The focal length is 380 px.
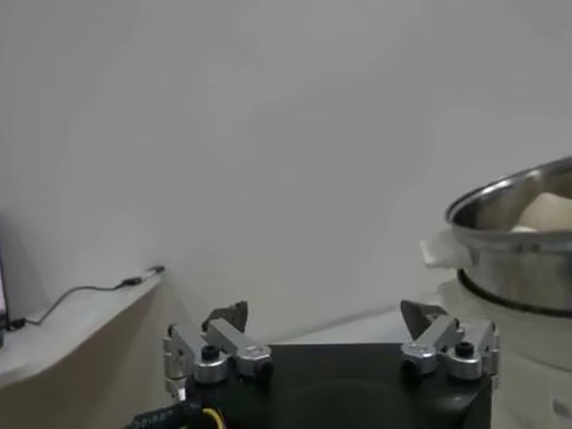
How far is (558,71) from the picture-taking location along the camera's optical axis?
0.642 meters

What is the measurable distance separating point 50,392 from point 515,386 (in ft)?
2.970

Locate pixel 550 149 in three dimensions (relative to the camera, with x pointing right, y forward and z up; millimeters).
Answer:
(478, 664, 117)

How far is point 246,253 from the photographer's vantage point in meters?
0.753

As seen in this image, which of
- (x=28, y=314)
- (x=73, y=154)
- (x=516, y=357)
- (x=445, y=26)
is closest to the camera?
(x=516, y=357)

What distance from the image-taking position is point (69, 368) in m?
0.830

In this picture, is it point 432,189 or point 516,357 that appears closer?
point 516,357

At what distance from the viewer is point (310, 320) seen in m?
0.766

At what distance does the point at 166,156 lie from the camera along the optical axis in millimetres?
736

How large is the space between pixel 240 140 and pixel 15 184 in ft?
1.504

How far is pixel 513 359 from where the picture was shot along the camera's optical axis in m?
0.362

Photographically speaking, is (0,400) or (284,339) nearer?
(284,339)

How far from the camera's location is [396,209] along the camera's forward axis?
711 mm

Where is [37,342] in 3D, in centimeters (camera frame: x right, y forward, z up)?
(-34.4, 54.2, -17.7)

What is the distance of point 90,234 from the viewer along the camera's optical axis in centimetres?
77.6

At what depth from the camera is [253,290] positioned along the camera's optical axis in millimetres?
765

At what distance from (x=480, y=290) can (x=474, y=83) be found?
443 mm

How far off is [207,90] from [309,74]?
0.187m

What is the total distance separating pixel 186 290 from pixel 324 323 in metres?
0.284

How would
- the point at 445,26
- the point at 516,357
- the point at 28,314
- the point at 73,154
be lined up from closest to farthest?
the point at 516,357 → the point at 445,26 → the point at 73,154 → the point at 28,314

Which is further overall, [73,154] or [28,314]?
[28,314]

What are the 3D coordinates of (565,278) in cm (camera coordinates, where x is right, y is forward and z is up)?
(21.6, 28.2, -4.9)

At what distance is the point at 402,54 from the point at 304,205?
0.321m
